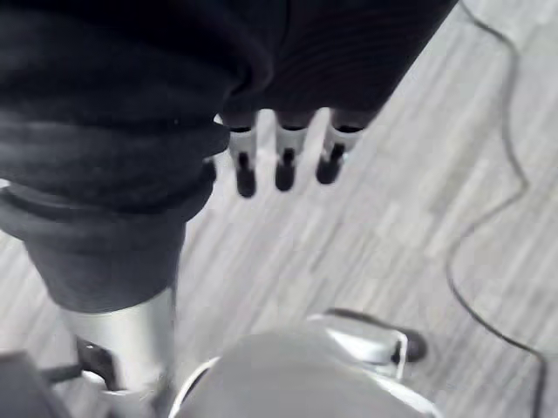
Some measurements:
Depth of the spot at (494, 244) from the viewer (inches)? Roughly 18.8 inches
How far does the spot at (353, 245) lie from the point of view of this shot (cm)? Roughly 54.2 centimeters
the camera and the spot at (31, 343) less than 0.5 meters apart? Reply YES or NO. NO
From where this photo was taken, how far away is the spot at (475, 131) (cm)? Roughly 51.1 centimeters
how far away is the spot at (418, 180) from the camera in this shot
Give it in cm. Roughly 52.8 centimeters
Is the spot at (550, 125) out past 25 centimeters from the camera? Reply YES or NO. YES
